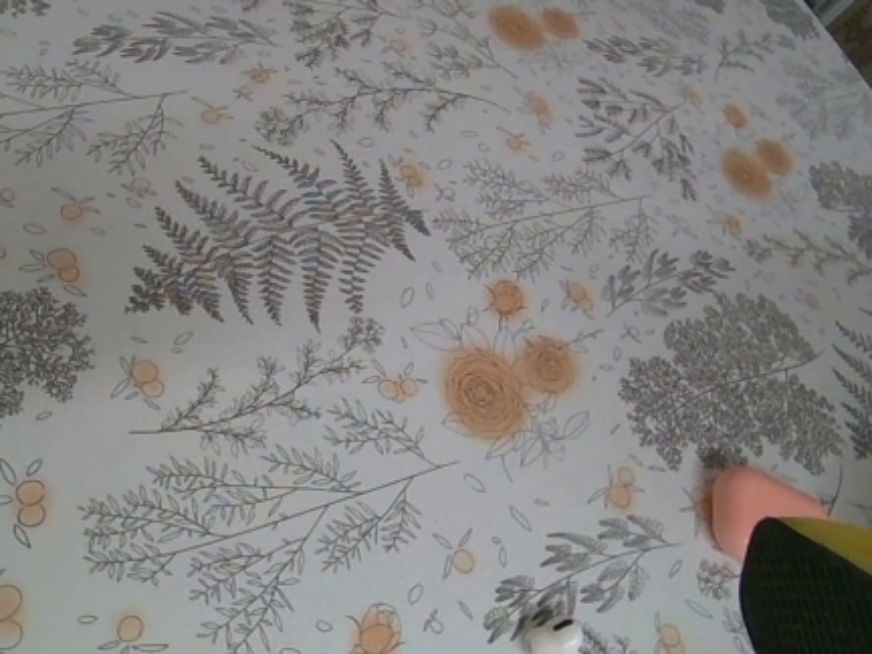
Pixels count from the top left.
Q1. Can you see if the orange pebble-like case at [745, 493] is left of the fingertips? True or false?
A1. False.

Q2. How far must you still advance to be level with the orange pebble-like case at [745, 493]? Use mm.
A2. 211

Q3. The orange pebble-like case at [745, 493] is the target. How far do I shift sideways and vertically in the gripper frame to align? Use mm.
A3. right by 184 and down by 178

